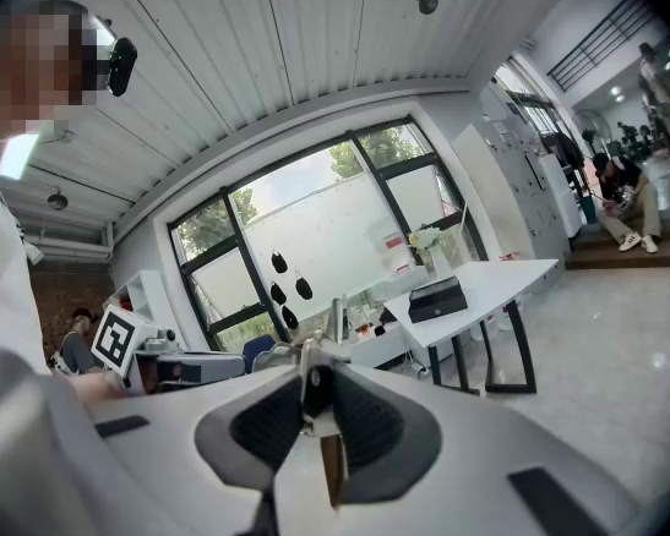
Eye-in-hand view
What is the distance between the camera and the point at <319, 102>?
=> Around 1.64 meters.
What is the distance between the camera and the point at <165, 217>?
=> Around 1.74 meters.
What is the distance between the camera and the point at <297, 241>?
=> Around 2.02 meters.
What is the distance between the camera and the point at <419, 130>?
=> Around 2.08 meters.
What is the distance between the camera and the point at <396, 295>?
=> Around 1.45 meters.
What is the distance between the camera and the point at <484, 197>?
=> Around 1.70 meters.
